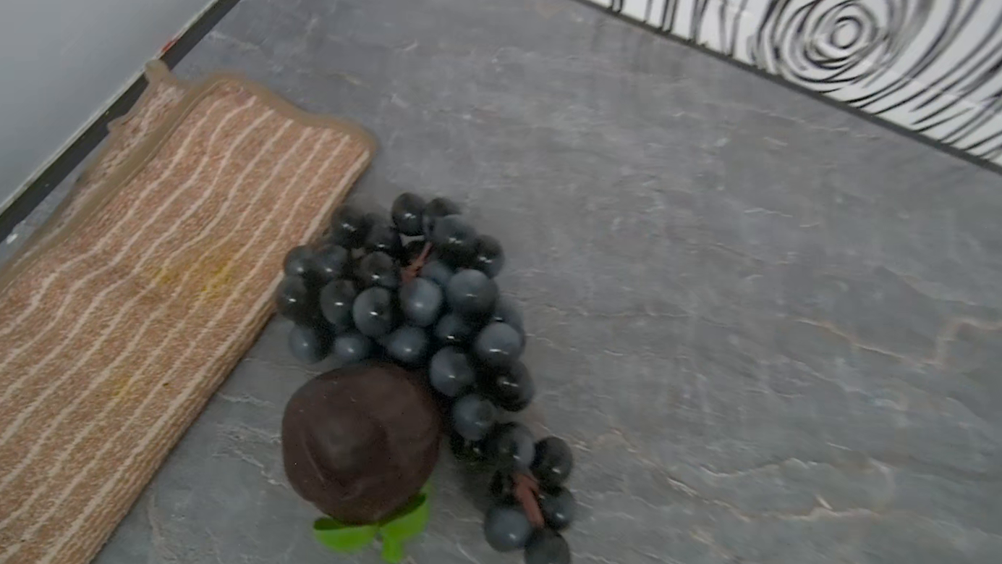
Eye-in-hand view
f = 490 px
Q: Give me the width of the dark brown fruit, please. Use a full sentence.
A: For the dark brown fruit, the width is 0.057 m.
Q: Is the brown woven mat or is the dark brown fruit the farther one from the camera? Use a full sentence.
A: Of the brown woven mat and the dark brown fruit, the one farther from the camera is the brown woven mat.
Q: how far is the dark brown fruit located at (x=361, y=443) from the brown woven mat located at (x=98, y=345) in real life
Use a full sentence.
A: Between the brown woven mat and the dark brown fruit, the distance is 0.139 m.
